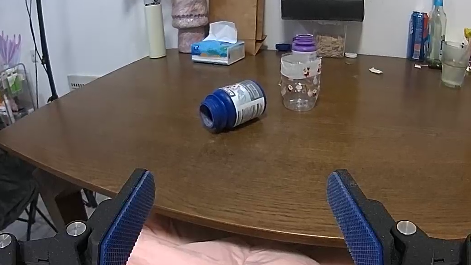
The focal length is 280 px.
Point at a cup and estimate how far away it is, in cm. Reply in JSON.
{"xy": [456, 53], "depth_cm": 53.9}
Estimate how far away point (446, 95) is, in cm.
51.7
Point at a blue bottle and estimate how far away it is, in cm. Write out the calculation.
Position in the image: (236, 104)
Endpoints: (200, 119), (263, 90)
Size in pixels = sqrt((263 - 200)^2 + (119 - 90)^2) = 69 px
Physical size: about 10.9 cm
Depth = focal length * physical size / size in pixels = 280 * 10.9 / 69 = 44.2 cm
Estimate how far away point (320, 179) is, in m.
0.310
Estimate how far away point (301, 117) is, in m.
0.467
